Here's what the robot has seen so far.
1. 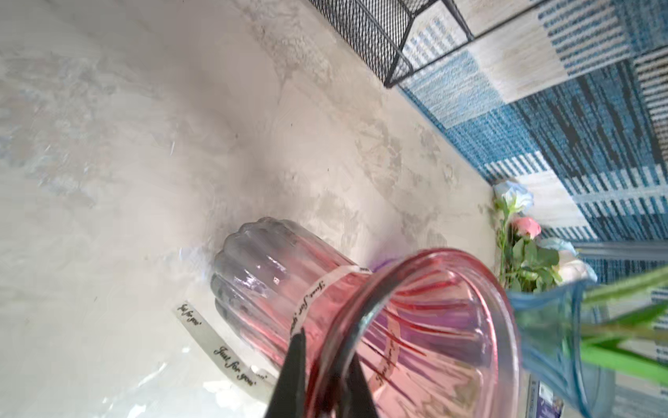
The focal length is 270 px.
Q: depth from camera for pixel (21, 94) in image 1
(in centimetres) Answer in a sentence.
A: The estimated depth of pixel (21, 94) in image 1 from the camera is 19.0 cm.
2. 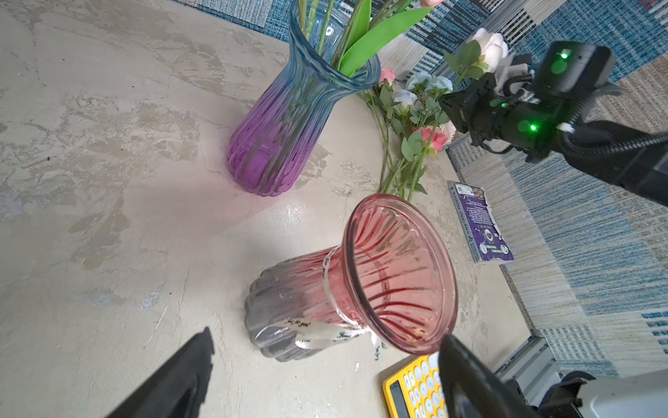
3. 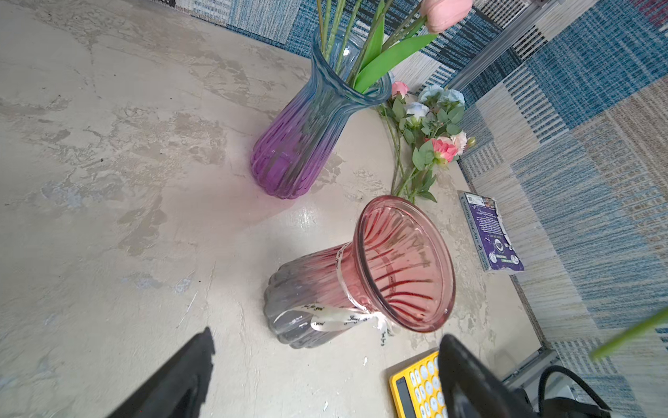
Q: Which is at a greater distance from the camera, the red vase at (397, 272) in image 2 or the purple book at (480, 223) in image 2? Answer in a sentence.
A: Comparing the purple book at (480, 223) in image 2 and the red vase at (397, 272) in image 2, the more distant object is the purple book.
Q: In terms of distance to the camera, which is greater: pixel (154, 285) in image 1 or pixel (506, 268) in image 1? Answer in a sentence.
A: In terms of distance to the camera, between pixel (154, 285) in image 1 and pixel (506, 268) in image 1 the larger belongs to pixel (506, 268) in image 1.
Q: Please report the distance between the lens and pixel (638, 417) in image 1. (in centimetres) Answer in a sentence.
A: The distance from the camera to pixel (638, 417) in image 1 is 59.8 cm.
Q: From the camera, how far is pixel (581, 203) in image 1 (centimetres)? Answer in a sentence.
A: Pixel (581, 203) in image 1 appears at a camera distance of 63.3 cm.
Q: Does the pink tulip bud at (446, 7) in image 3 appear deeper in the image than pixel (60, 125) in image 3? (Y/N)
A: N
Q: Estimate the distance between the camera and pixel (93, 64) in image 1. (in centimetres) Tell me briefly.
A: The scene depth at pixel (93, 64) in image 1 is 21.7 cm.
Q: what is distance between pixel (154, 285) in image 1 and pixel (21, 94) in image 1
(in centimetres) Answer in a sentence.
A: The 3D distance between pixel (154, 285) in image 1 and pixel (21, 94) in image 1 comes to 17.0 cm.
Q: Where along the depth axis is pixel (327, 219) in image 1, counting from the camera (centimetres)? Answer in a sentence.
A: Along the camera's viewing axis, pixel (327, 219) in image 1 is 34.3 cm out.
